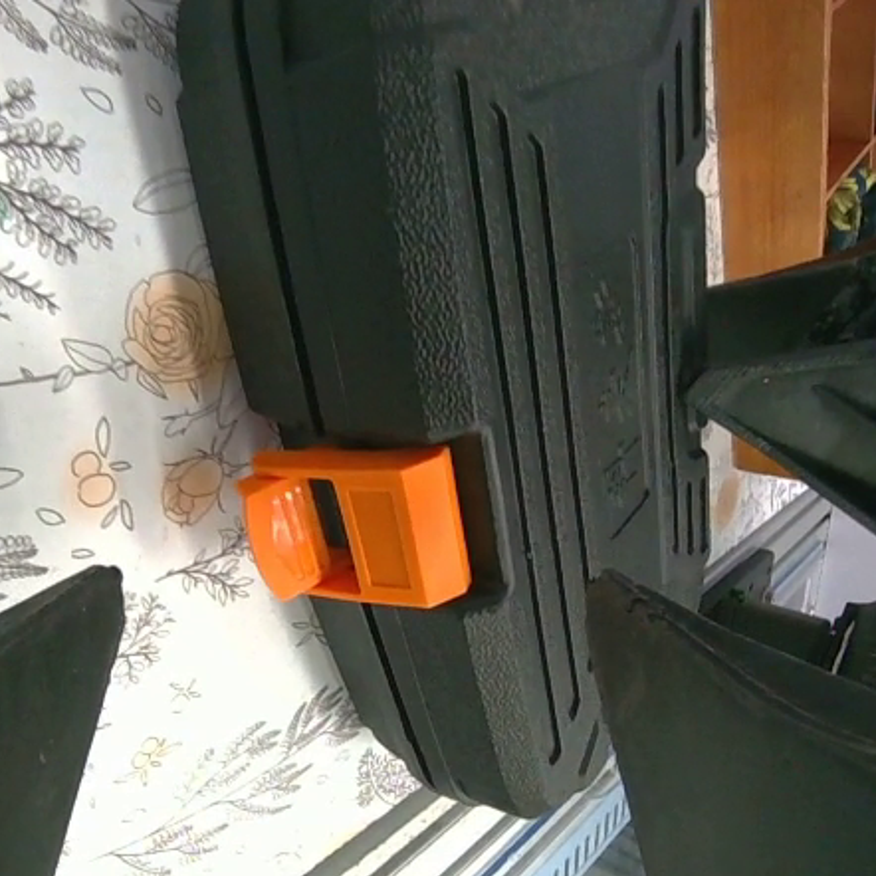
[INFO] the orange latch at pixel x=397, y=494 - width: 4.8 centimetres
[INFO] far object the orange latch at pixel x=397, y=494 vs the black clamshell tool case at pixel x=450, y=199: the orange latch
